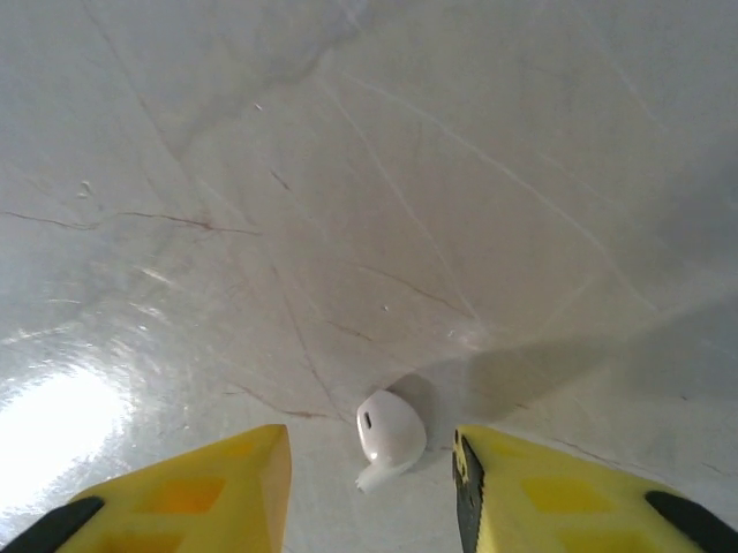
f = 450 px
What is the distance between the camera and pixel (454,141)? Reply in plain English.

Roughly 3.1 inches from the viewpoint.

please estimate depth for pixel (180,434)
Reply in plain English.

Roughly 5.6 inches.

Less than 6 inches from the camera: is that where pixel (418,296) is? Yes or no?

yes

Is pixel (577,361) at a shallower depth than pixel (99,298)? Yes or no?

yes

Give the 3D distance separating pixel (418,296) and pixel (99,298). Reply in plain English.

roughly 3.6 inches

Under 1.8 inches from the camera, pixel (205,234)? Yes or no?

no

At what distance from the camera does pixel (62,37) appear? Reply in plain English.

3.8 inches.

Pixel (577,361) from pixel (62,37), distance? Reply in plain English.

About 4.9 inches.

